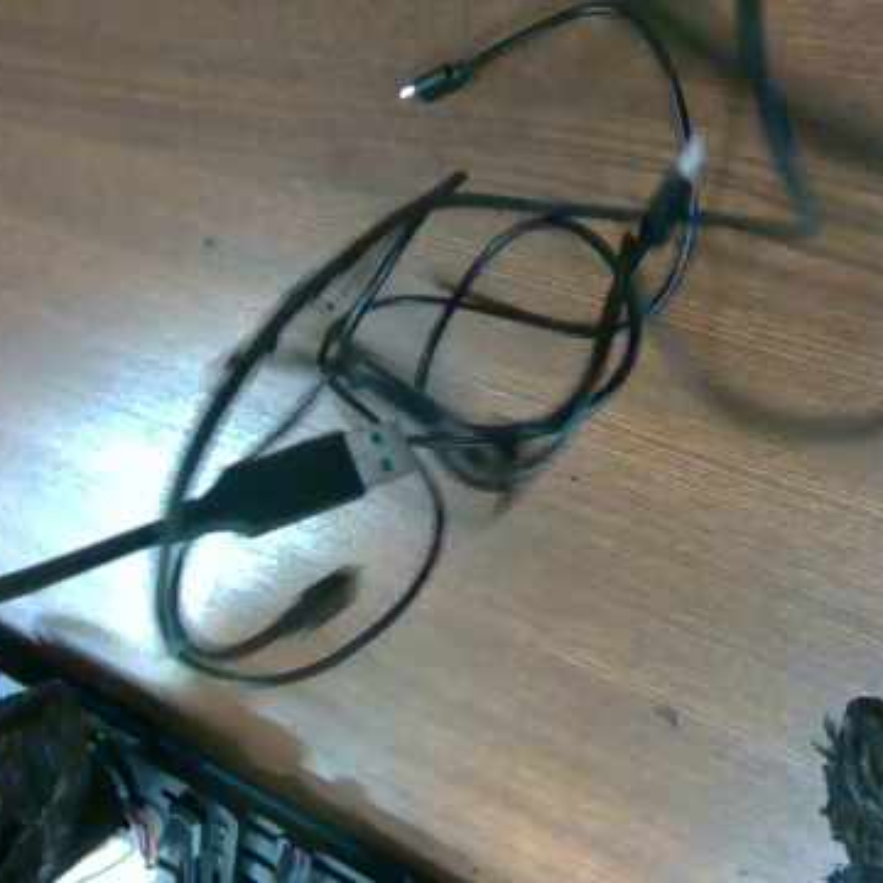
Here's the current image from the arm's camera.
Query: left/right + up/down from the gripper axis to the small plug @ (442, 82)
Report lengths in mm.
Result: left 11, then up 70
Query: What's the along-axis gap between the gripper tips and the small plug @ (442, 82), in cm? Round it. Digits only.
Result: 25
